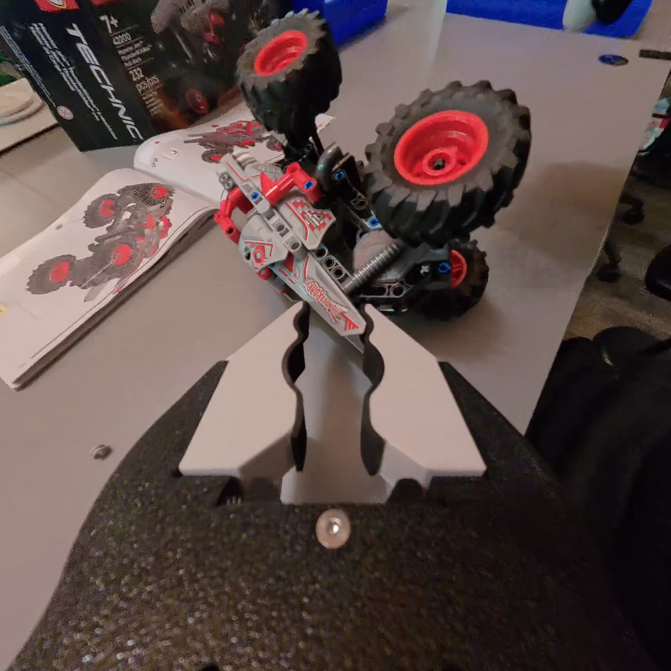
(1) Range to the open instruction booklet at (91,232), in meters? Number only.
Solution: 0.25
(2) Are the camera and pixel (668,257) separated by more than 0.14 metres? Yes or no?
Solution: Yes
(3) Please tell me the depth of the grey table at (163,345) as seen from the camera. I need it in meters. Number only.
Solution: 0.19
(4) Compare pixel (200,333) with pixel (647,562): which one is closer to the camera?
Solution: pixel (647,562)
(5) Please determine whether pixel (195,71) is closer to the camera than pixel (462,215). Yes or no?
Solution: No
